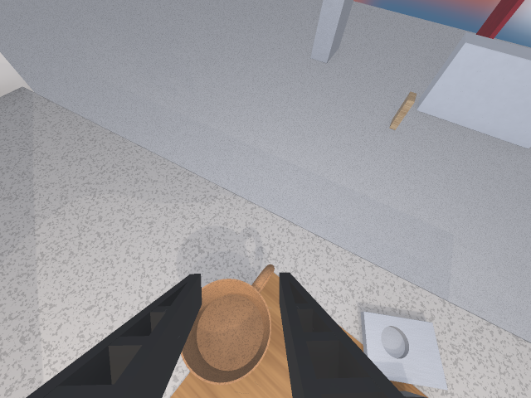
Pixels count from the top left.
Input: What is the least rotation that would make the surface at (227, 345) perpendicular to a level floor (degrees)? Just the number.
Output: 90
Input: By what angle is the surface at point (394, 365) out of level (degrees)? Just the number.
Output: 0
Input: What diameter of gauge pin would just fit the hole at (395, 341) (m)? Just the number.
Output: 0.034
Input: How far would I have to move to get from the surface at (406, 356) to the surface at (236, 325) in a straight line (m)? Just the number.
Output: 0.206
